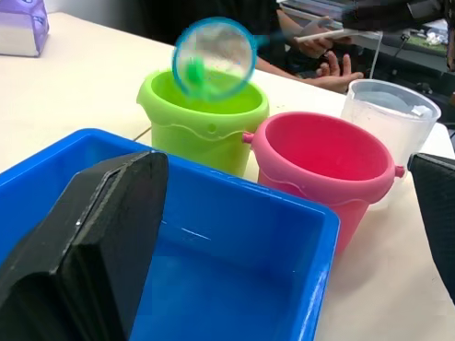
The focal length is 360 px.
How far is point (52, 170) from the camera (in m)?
0.23
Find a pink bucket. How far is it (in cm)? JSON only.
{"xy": [313, 157], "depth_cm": 34.5}
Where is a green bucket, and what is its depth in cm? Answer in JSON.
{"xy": [199, 131], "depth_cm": 29.0}
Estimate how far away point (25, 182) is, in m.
0.21
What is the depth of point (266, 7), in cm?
96.2
